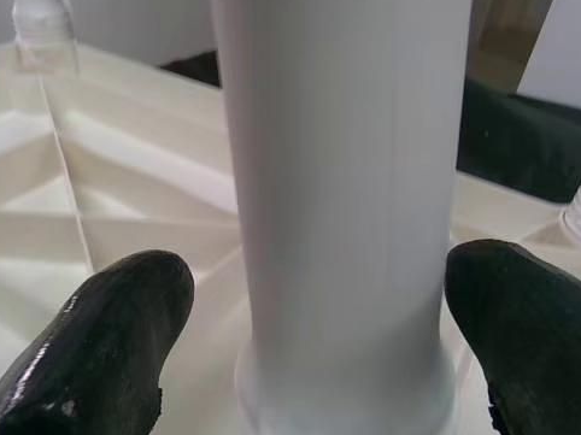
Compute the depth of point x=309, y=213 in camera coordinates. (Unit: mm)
74 mm
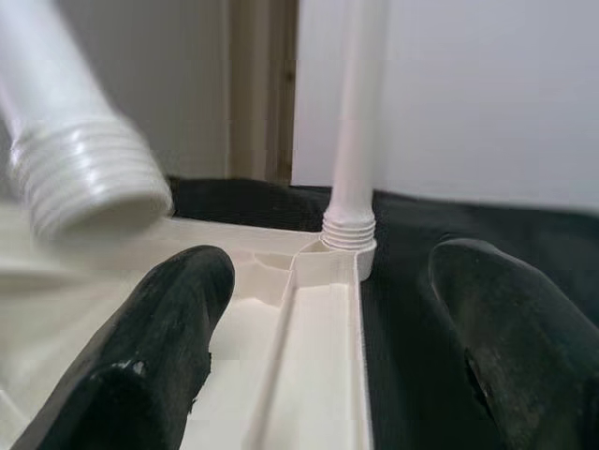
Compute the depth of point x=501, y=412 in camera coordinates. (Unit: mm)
70 mm
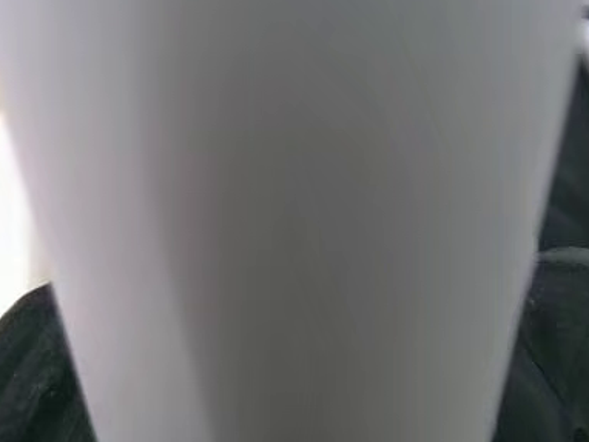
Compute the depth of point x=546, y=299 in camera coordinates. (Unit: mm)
81 mm
